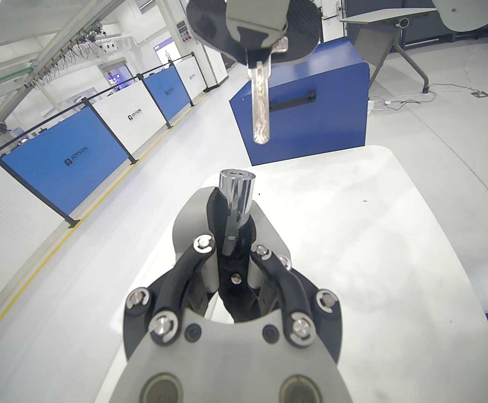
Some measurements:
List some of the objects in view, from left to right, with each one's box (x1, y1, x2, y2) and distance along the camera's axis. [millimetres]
blue partition panel: [2, 108, 127, 214]; 2582 mm
white partition panel: [93, 81, 166, 153]; 3533 mm
blue partition panel: [144, 65, 190, 120]; 4266 mm
white partition panel: [175, 57, 207, 100]; 4887 mm
white partition panel: [205, 46, 228, 84]; 5116 mm
blue box: [230, 38, 369, 165]; 528 mm
gray folding table: [341, 8, 437, 93]; 1596 mm

